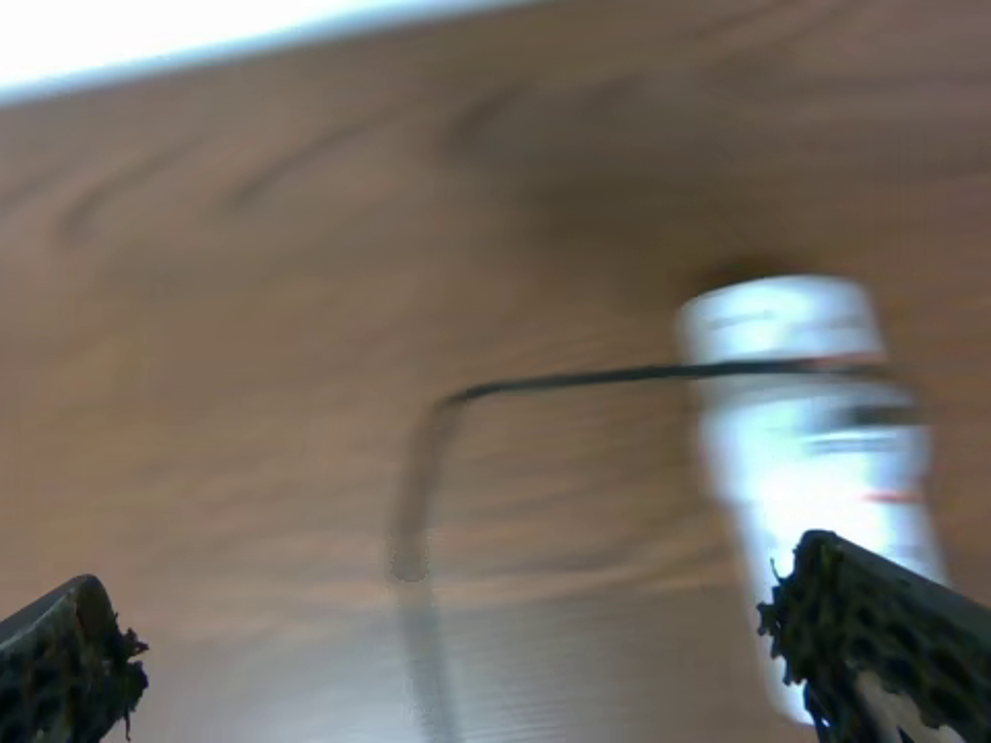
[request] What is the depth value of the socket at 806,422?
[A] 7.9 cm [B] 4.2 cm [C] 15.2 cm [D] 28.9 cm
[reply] D
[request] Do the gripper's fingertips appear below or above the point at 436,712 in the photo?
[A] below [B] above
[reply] B
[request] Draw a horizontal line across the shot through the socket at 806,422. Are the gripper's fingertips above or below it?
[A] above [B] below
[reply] B
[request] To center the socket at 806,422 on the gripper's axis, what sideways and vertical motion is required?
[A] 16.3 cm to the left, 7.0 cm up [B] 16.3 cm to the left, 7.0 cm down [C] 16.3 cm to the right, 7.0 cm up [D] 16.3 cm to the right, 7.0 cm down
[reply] D
